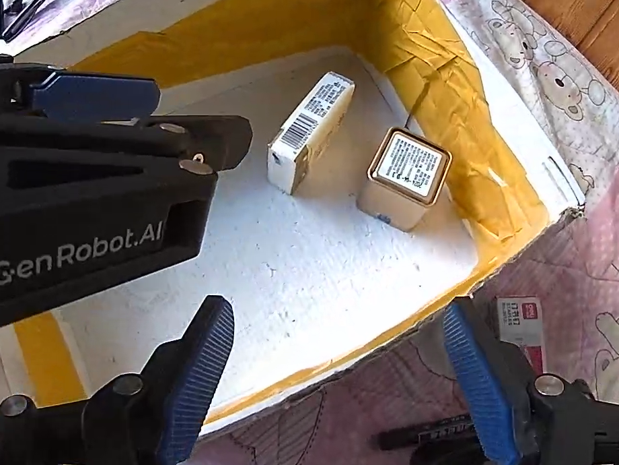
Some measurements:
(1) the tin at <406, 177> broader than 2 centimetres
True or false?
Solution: true
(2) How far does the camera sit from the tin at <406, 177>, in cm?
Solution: around 25.7 centimetres
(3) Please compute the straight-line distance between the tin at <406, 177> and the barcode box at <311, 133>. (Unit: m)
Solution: around 0.065 metres
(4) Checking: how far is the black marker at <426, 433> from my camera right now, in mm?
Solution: around 232 millimetres
